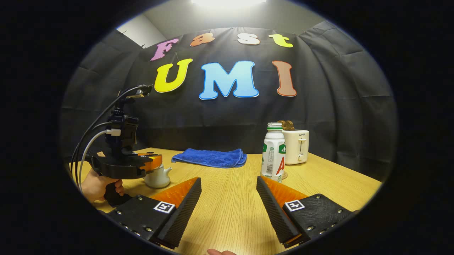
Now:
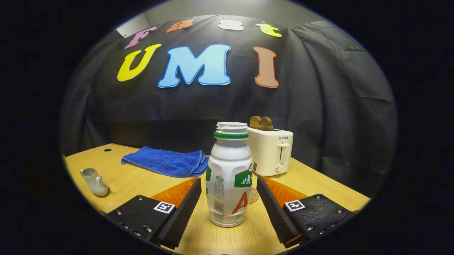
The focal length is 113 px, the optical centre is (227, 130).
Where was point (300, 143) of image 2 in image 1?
[317, 141]
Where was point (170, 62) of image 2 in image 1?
[206, 78]
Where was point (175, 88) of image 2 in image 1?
[214, 100]
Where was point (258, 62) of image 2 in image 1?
[278, 75]
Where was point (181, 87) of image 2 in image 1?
[220, 99]
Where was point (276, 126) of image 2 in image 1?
[297, 127]
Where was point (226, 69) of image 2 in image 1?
[254, 84]
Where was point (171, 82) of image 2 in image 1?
[211, 95]
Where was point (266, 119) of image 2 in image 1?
[289, 122]
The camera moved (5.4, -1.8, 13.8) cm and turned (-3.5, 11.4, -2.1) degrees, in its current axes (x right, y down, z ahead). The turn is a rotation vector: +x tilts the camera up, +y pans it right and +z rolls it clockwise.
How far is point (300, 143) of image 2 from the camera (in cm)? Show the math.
Same point in image 1: (317, 141)
Lens distortion: too large to triangulate
Depth by eye ≈ 53.3 cm
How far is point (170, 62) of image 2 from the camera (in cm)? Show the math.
Same point in image 1: (206, 78)
Lens distortion: too large to triangulate
Depth by eye ≈ 41.7 cm
